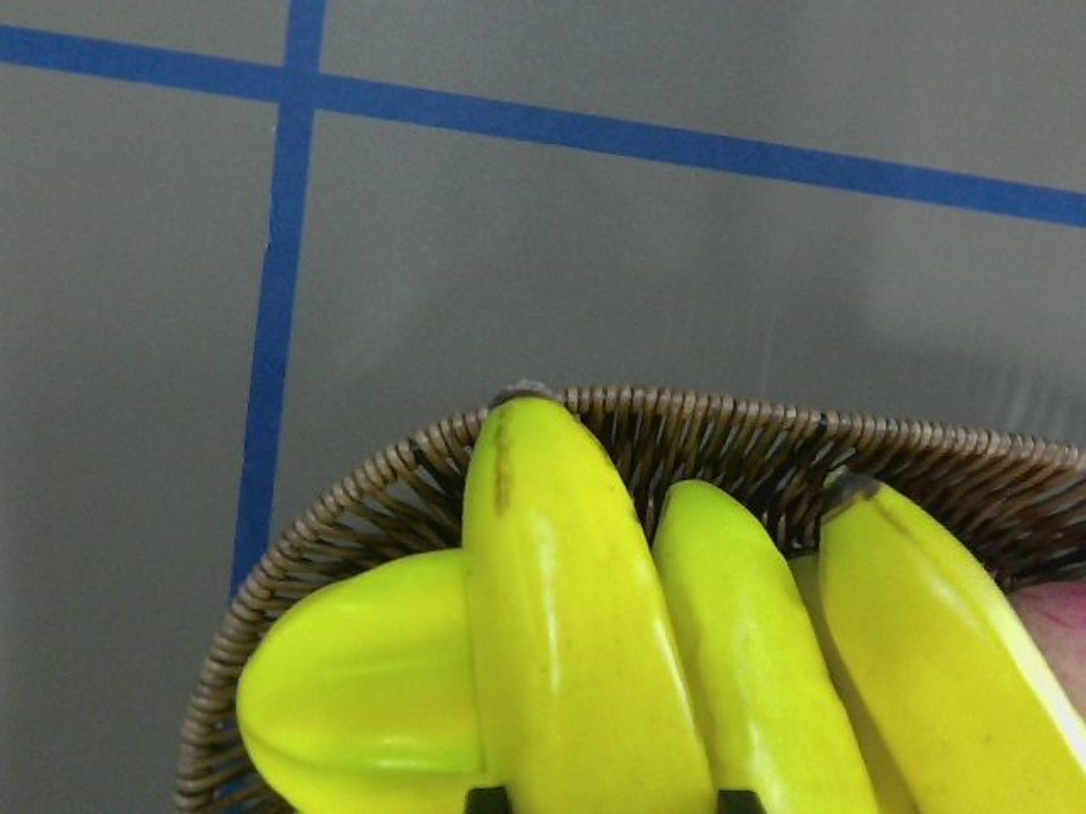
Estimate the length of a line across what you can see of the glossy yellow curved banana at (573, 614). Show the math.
True span ≈ 3.9 cm
Edges: (472, 641), (660, 591)
Apparent span = √((660 − 472)² + (641 − 591)²) = 195 px
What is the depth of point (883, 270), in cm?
23.9
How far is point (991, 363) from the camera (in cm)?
24.4
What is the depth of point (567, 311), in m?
0.235
